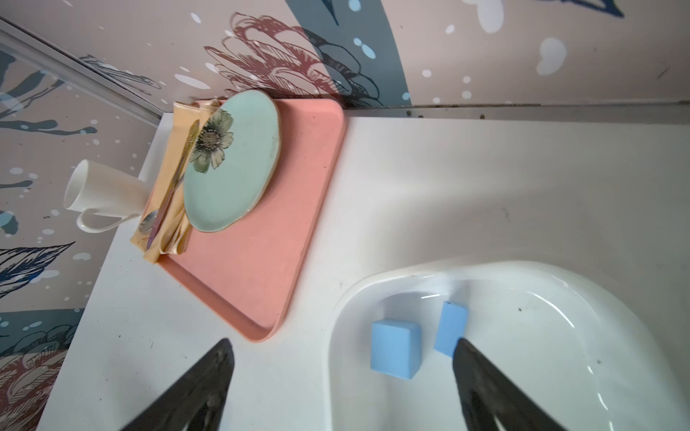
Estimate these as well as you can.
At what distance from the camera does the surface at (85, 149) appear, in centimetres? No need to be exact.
about 52 centimetres
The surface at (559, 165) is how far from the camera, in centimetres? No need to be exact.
about 18 centimetres
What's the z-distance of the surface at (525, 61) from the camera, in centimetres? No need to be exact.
about 19 centimetres
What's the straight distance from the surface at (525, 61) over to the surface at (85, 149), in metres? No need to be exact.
about 0.77 metres
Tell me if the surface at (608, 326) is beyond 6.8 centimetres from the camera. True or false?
true
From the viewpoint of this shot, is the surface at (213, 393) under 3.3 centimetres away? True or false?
false
